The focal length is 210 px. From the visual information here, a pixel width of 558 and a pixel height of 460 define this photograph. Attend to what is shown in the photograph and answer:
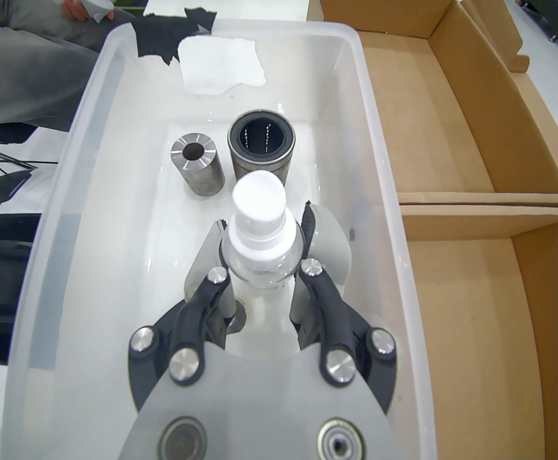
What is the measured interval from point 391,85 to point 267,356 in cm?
35.9

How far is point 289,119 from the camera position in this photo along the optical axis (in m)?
0.244

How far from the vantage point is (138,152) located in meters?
0.207

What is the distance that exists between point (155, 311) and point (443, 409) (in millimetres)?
273

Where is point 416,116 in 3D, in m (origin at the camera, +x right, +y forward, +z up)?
(0.188, 0.258, 0.138)

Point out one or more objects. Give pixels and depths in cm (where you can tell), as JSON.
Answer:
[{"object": "metal cylinder", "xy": [197, 167], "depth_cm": 17.2}, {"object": "clear bin", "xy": [380, 174]}, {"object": "bearing", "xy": [261, 145], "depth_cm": 18.8}, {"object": "white-capped bottle", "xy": [259, 198]}]

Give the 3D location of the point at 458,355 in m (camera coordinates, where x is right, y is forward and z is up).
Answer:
(0.175, 0.178, -0.125)

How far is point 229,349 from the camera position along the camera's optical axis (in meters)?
0.179

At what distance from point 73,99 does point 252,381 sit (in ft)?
1.996

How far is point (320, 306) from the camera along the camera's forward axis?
74 millimetres

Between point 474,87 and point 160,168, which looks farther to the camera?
point 474,87

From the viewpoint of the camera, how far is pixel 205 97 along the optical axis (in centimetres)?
21.6

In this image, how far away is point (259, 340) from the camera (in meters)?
0.182

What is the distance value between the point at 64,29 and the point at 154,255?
1.933 feet

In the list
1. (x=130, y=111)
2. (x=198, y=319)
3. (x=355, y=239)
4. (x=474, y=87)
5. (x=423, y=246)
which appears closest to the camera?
(x=198, y=319)

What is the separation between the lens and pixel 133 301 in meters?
0.184

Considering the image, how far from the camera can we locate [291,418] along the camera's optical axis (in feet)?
0.157

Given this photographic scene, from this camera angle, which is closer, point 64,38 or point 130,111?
point 130,111
